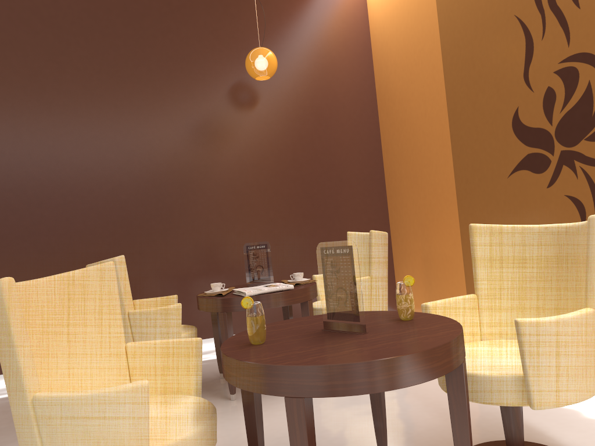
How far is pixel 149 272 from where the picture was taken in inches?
194

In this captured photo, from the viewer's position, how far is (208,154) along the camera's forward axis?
16.9 feet

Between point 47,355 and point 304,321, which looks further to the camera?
point 304,321

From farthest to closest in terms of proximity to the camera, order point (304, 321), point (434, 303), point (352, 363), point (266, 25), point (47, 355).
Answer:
point (266, 25) → point (434, 303) → point (304, 321) → point (47, 355) → point (352, 363)

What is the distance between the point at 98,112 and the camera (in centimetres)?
483

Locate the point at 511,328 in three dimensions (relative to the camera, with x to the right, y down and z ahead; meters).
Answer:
(1.01, 0.50, 2.42)

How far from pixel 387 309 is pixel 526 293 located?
1.72 m

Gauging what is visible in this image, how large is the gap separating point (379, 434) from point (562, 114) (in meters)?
1.95

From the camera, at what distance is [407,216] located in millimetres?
5059

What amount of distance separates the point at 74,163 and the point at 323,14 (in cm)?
296

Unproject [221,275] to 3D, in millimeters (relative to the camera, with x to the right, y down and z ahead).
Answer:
(-760, 523, 5129)

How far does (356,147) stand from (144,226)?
2325mm

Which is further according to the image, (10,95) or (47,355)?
(10,95)

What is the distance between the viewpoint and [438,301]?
2.42 metres

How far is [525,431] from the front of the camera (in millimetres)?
2470

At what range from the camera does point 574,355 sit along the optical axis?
183 cm

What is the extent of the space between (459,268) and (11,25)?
4402 millimetres

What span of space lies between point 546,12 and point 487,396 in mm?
2153

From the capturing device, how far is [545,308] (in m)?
2.32

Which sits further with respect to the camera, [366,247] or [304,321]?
[366,247]

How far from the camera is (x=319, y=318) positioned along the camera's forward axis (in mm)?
2235

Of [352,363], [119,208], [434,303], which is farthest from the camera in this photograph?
[119,208]

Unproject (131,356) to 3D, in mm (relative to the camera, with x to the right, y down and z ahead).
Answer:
(-675, 543, 2098)
